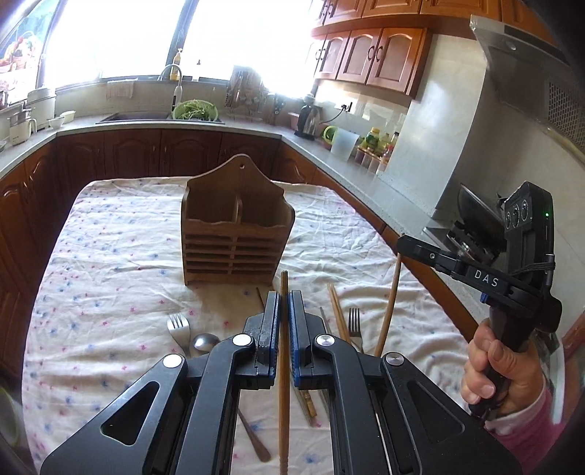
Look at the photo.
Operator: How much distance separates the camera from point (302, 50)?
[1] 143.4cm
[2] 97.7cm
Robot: 1
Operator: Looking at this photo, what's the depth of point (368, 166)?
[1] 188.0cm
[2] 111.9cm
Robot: 2
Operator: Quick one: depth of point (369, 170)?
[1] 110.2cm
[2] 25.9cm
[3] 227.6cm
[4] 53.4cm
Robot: 1
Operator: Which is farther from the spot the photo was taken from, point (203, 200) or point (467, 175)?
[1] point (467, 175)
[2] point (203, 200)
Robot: 1
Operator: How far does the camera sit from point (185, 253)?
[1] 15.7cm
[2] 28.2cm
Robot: 2
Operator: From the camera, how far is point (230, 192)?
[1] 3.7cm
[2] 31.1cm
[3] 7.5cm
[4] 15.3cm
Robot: 2
